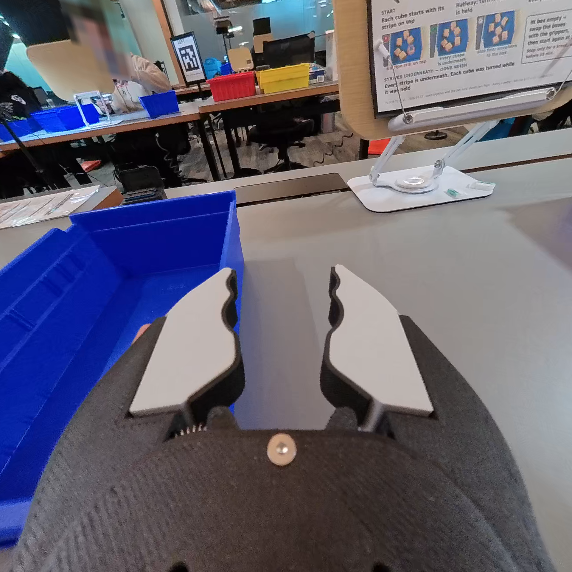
Which is the far one, pixel (113,393) or pixel (508,90)?
=> pixel (508,90)
Distance of pixel (5,220) from the lens (cm)? A rough figure will do. Digits only.
=> 53
Give me the depth of pixel (293,67). Answer in cm. A rough figure will do. Digits only.
=> 137
Could you estimate how far pixel (254,181) is from the camera (cm)? A rough figure will do. Digits only.
=> 61
Where along the depth axis is pixel (416,351), counting from the camera (cm)? A rough figure will do. Digits only.
=> 8
I'm checking: pixel (321,273) further than 69 cm from the camera?
=> no
